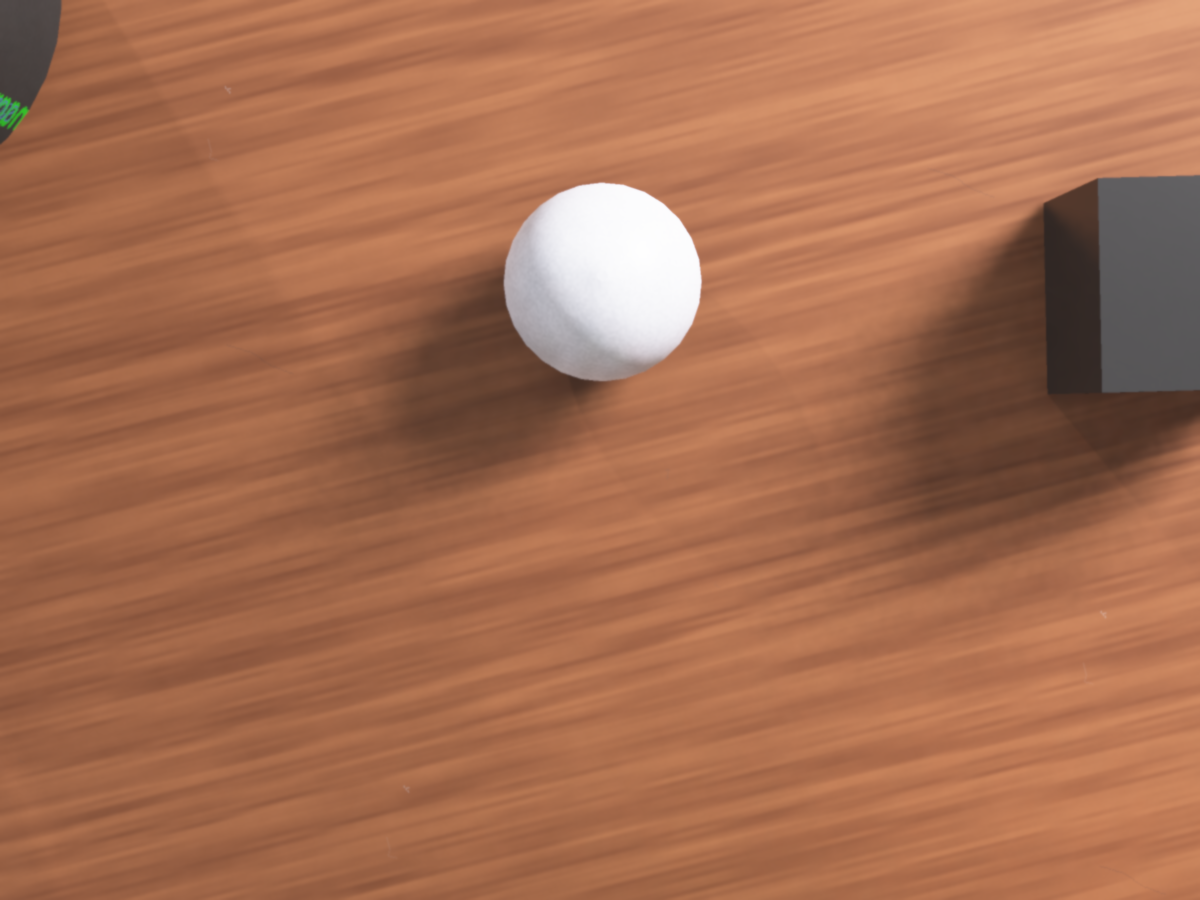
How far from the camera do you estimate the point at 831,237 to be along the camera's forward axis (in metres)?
0.374

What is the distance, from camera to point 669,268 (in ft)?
1.112

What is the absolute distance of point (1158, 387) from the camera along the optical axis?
0.333 metres

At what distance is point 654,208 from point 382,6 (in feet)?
0.260

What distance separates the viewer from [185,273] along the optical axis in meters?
0.374

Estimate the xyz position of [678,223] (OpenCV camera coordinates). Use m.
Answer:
(0.016, -0.045, 0.348)

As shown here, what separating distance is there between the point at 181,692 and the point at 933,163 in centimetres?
19.7

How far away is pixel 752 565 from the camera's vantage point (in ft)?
1.232

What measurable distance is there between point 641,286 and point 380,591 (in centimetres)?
9.2

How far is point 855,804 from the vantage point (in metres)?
0.377

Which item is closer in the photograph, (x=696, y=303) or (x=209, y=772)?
(x=696, y=303)

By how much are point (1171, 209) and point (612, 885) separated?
181 mm

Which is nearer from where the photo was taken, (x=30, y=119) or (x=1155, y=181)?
(x=1155, y=181)

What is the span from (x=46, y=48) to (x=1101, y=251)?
8.55 inches

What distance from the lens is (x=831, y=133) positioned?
1.224 ft

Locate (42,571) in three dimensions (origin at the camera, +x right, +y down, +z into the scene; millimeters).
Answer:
(-120, 26, 375)

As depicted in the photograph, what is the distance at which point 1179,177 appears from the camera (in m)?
0.333

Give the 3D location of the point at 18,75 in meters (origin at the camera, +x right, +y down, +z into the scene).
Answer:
(-0.118, -0.076, 0.353)

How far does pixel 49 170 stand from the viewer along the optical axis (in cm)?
37.3

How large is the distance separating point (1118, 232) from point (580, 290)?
10.3 centimetres
